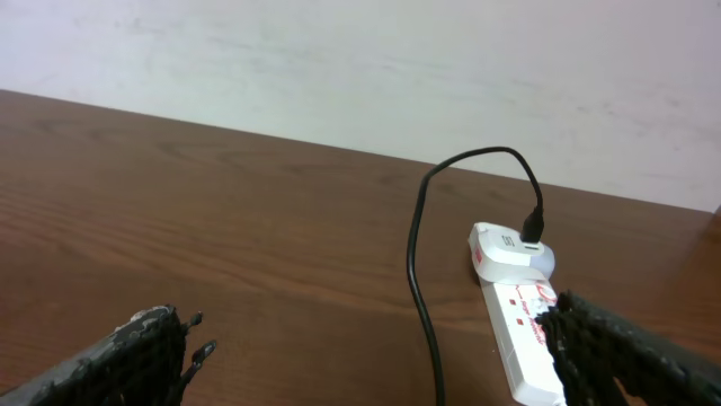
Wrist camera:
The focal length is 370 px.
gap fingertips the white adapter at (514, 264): 27.8 centimetres
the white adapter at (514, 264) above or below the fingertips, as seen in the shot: above
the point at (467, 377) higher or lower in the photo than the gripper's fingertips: lower
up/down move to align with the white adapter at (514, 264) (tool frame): down: 11.9 centimetres
